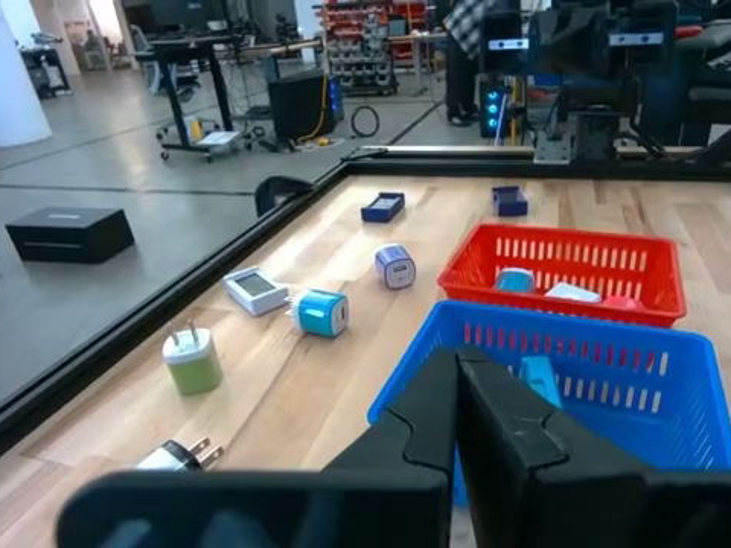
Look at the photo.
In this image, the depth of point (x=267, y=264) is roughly 0.519m.
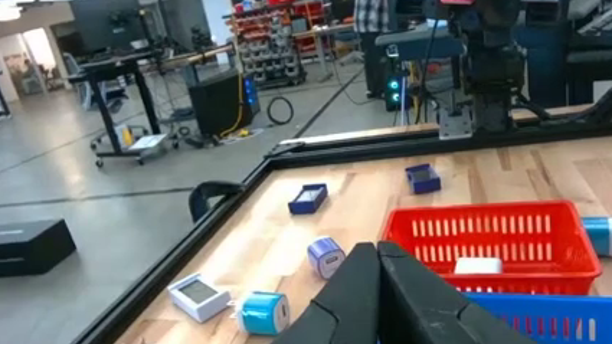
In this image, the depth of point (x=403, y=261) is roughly 0.090m.
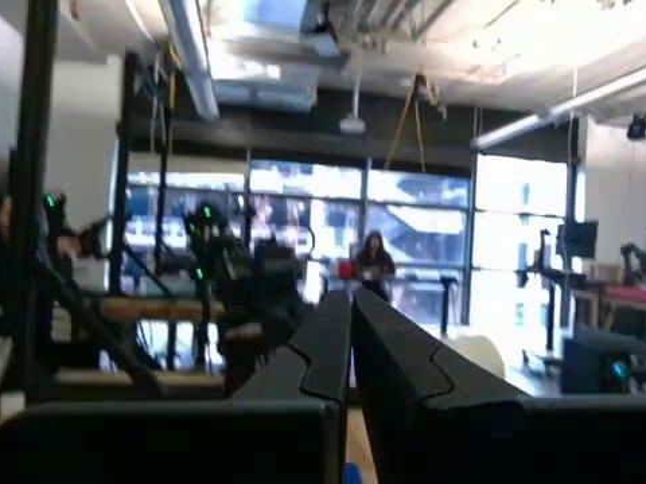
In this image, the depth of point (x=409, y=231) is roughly 4.552m.
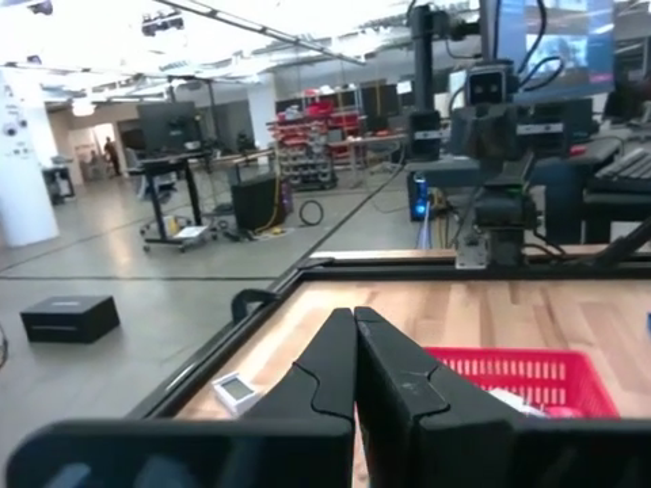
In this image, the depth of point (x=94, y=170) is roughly 5.760m.
